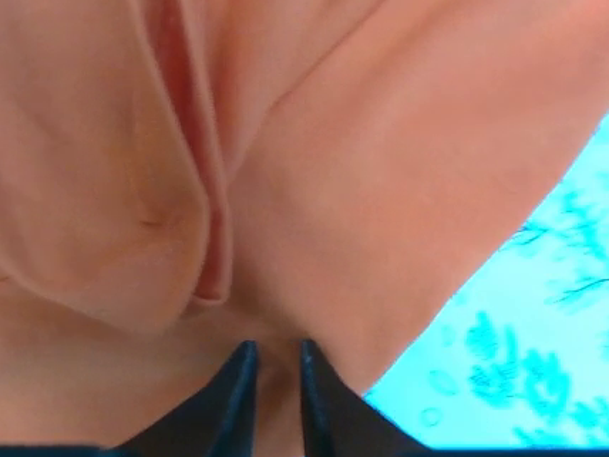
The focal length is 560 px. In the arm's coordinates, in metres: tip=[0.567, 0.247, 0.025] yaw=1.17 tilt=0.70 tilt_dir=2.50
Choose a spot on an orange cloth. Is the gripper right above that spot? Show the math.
Orange cloth: pixel (125, 153)
Spot straight below the gripper: (277, 351)
Offset right in the image ≈ -0.036 m
Offset up in the image ≈ 0.051 m
Image right, in the arm's axes = (cos(yaw), sin(yaw)) = (cos(1.17), sin(1.17)) = (0.390, 0.921)
Image up, in the arm's axes = (-sin(yaw), cos(yaw)) = (-0.921, 0.390)
Move = offset right × image right + offset up × image up = -0.036 × (0.390, 0.921) + 0.051 × (-0.921, 0.390) = (-0.061, -0.013) m
New position = tip + move = (0.567, 0.247) + (-0.061, -0.013) = (0.506, 0.234) m
Length of the move = √((-0.061)² + (-0.013)²) = 0.062 m
Lined up (within 0.02 m)? 0.062 ≥ 0.02, so no
